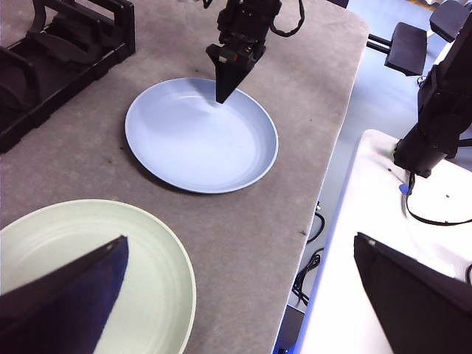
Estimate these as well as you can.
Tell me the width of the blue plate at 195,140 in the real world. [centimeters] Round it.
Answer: It measures about 20 cm.
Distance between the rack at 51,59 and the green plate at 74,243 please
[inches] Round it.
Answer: Roughly 11 in.
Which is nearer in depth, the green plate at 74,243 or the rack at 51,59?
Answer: the green plate
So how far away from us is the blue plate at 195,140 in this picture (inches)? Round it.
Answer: That's 18 in.
